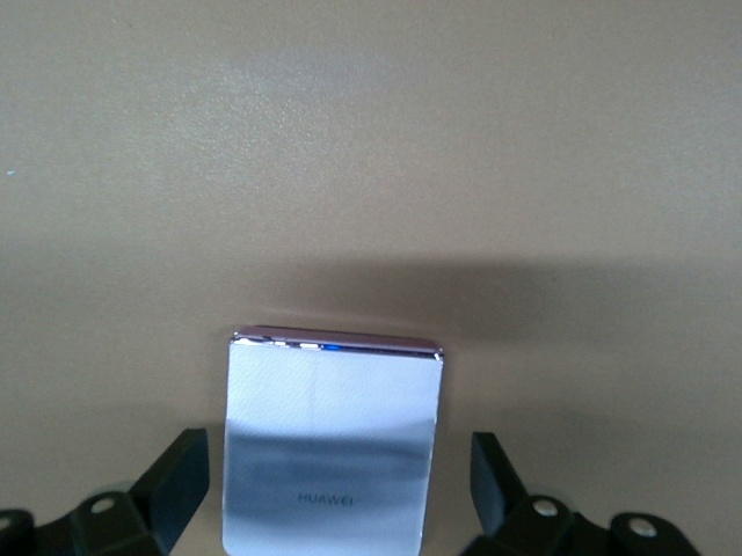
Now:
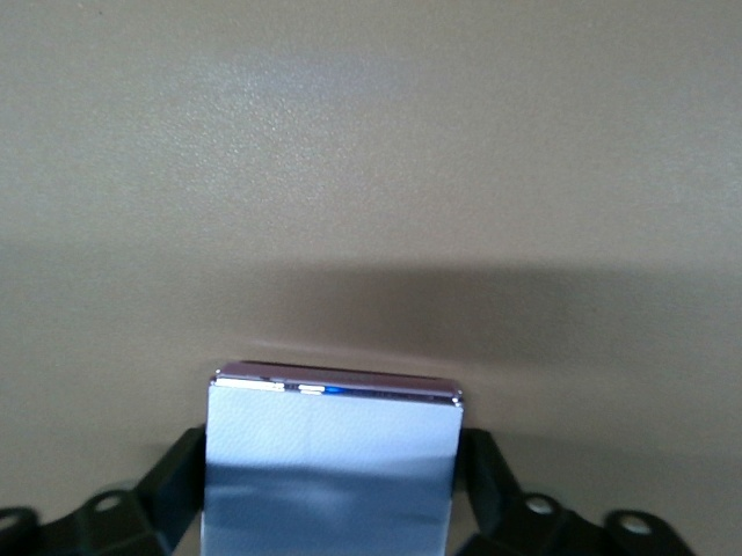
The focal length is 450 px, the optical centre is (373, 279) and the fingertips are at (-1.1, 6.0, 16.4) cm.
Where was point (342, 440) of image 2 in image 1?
[342, 389]
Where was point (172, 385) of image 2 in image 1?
[193, 348]
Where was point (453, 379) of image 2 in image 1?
[436, 340]
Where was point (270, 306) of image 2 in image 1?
[279, 278]
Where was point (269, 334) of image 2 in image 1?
[278, 302]
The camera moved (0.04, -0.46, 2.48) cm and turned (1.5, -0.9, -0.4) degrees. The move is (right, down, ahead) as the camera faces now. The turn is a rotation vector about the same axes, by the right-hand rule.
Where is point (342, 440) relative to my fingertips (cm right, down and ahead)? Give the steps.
Same point in image 1: (342, 389)
Lens distortion: small
Without the rotation = (342, 389) rotated by (-1.5, 0.9, 0.4) degrees = (348, 401)
Disparity in y = 401 − 440 = -39 px
Pixels from centre = 401 − 279 = 122 px
Depth = (focal length × move down − pixels from centre × move ahead) / disparity = (450 × (-0.46) − 122 × 2.48) / (-39) = (-207 − 302.56) / (-39) = -509.56 / (-39) = 13.1 cm
Right of the camera = (x − centre x) × depth / focal length = (342 − 373) × 13.1 / 450 = -0.9 cm
Down from the camera = (y − centre y) × depth / focal length = (440 − 279) × 13.1 / 450 = 4.7 cm
Offset = (right, down, depth) − fingertips = (-0.9, 4.7, 13.1) − (-1.1, 6.0, 16.4) = (0.2, -1.3, -3.3) cm
Between the fingers? maybe
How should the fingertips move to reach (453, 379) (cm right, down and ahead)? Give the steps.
Same point in image 1: (436, 340)
Lens distortion: small
Without the rotation = (436, 340) rotated by (-1.5, 0.9, 0.4) degrees = (443, 353)
Disparity in y = 353 − 379 = -26 px
Pixels from centre = 353 − 279 = 74 px
Depth = (focal length × move down − pixels from centre × move ahead) / disparity = (450 × (-0.46) − 74 × 2.48) / (-26) = (-207 − 183.52) / (-26) = -390.52 / (-26) = 15.0 cm
Right of the camera = (x − centre x) × depth / focal length = (453 − 373) × 15.0 / 450 = 2.7 cm
Down from the camera = (y − centre y) × depth / focal length = (379 − 279) × 15.0 / 450 = 3.3 cm
Offset = (right, down, depth) − fingertips = (2.7, 3.3, 15.0) − (-1.1, 6.0, 16.4) = (3.8, -2.7, -1.4) cm
Between the fingers? no
